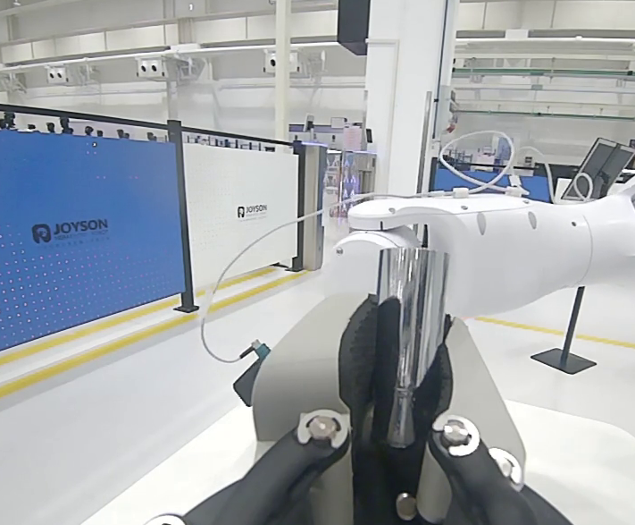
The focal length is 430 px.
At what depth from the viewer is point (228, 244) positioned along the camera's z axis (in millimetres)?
3388

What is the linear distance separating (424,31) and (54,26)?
5.243 m

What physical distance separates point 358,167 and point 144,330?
3.418 m

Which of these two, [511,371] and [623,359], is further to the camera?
[623,359]

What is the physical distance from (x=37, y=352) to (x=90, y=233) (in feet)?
2.205

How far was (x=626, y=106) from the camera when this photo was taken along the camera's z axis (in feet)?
18.251

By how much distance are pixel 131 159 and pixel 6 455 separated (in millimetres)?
1630

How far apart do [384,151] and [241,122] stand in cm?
229.5

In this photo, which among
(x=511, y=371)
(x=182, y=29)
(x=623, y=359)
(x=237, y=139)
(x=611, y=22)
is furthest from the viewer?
(x=182, y=29)

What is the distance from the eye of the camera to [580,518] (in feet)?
1.385

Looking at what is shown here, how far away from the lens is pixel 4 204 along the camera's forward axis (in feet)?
6.525

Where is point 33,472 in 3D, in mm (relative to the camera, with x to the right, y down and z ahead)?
(-937, 680, 1372)

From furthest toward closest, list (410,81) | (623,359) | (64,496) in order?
(410,81) → (623,359) → (64,496)

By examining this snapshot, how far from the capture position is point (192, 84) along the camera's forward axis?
6464 mm

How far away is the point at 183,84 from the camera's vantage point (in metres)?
6.478

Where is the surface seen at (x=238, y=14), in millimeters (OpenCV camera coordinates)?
(-1040, -3304, 6340)

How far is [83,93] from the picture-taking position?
21.450 feet

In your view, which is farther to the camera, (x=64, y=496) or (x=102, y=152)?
(x=102, y=152)

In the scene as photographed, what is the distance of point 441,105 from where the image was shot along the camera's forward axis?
4.978m

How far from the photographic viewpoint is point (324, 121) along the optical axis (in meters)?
6.223

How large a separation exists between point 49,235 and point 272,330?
1.250 metres

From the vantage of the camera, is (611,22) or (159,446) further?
(611,22)

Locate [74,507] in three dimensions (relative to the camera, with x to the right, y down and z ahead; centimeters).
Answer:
(-72.6, 71.7, 121.6)
